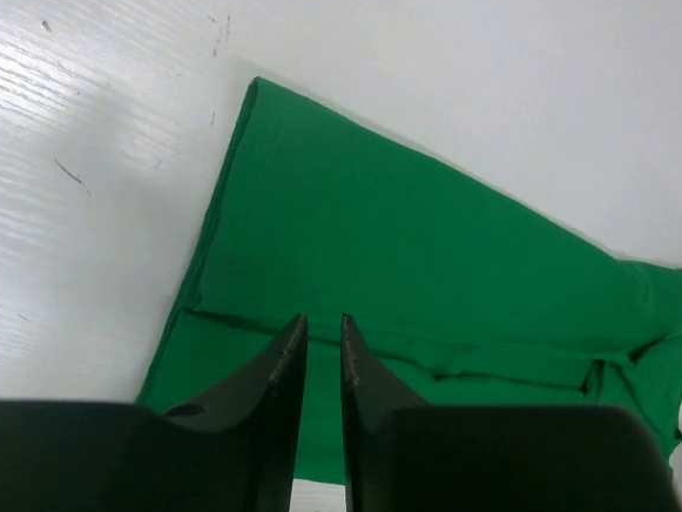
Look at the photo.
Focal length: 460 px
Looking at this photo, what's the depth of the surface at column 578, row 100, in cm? Its depth is about 34.0 cm.
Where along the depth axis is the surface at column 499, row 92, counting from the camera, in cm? The depth is 30.3 cm.
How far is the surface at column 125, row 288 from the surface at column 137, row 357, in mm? I'd say 38 mm.
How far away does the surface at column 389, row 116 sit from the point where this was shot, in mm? Somewhere near 269 mm.
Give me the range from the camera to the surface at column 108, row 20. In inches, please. Maybe 7.7 in.
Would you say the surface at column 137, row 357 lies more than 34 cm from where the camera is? No
